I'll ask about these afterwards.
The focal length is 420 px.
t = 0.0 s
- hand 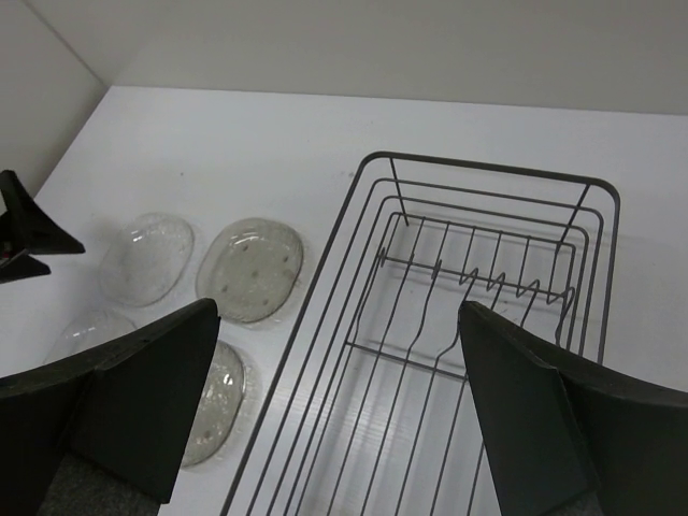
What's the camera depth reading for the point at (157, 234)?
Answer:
632 mm.
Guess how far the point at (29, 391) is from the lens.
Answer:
67 mm.
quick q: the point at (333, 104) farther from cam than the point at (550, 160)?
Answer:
Yes.
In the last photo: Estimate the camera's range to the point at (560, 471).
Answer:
76 mm.
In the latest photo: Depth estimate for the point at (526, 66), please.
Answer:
511 mm.
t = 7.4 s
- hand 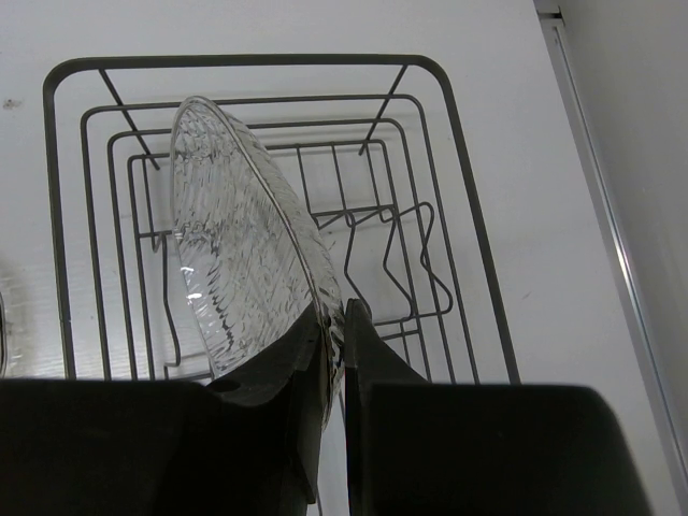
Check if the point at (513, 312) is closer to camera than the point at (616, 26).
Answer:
Yes.
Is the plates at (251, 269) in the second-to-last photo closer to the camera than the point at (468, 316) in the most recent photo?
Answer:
No.
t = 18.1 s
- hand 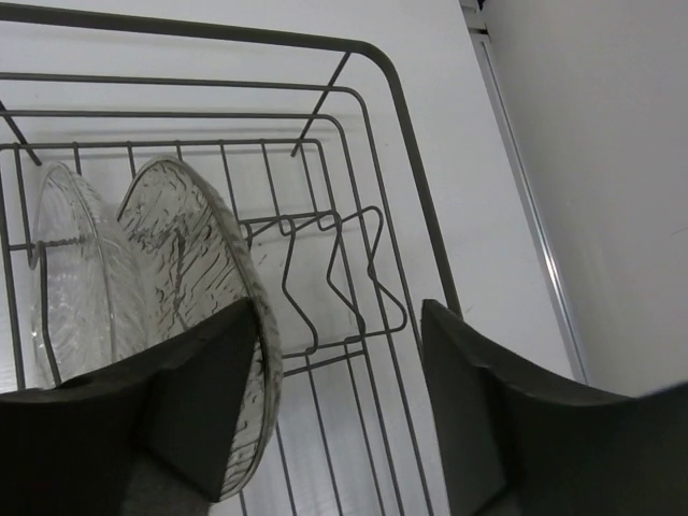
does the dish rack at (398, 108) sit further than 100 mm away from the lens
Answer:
Yes.
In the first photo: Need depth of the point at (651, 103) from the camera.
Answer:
503 mm.
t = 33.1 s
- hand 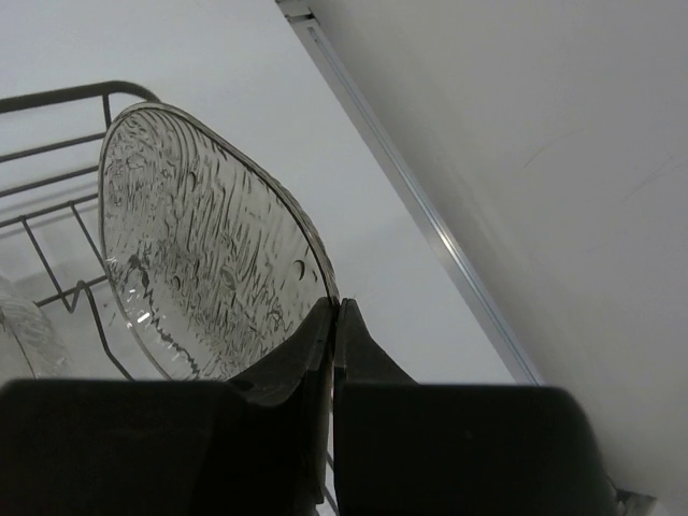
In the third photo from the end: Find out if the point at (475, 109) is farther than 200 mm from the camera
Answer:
Yes.
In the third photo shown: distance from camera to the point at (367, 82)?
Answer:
397 mm.
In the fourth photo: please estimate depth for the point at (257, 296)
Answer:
166 mm.
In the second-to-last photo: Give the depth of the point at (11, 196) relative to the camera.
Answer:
258 mm.
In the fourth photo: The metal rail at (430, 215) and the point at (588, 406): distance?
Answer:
279 mm.
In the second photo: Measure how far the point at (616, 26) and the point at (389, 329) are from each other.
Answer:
432 mm.
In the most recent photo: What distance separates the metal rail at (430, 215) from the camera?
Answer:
483 mm.
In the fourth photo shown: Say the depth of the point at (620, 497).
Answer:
472 mm.
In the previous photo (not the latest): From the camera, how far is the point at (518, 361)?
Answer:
89 mm.
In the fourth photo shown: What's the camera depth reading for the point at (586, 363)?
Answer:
450 mm.
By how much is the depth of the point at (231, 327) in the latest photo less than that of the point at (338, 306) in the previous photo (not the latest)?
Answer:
152 mm.
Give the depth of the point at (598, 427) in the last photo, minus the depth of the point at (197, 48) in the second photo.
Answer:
104 mm.
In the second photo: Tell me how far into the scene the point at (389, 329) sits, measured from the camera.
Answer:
366 mm.
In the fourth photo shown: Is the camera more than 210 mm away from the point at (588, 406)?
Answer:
Yes.
